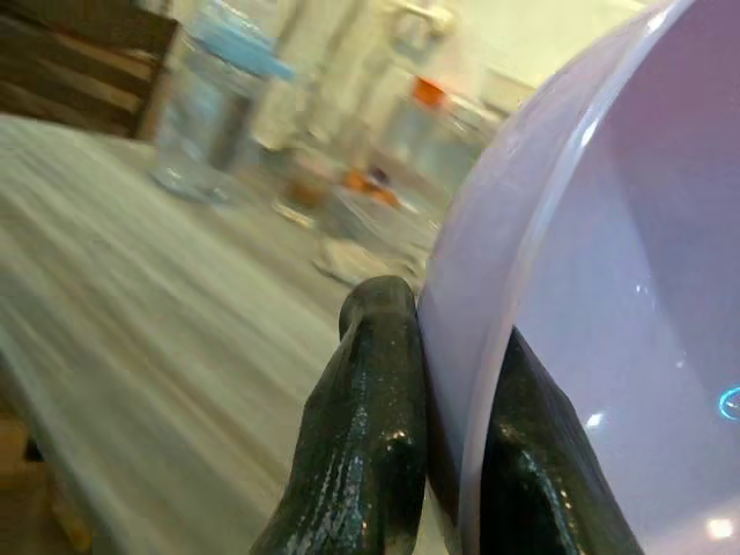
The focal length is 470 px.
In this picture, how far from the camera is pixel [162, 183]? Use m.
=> 0.476
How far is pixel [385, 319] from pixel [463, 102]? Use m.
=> 0.750
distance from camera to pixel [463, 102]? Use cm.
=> 75.3
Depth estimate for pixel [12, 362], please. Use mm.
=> 214
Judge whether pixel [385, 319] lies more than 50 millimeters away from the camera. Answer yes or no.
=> Yes.
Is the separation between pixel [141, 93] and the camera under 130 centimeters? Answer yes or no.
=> Yes.
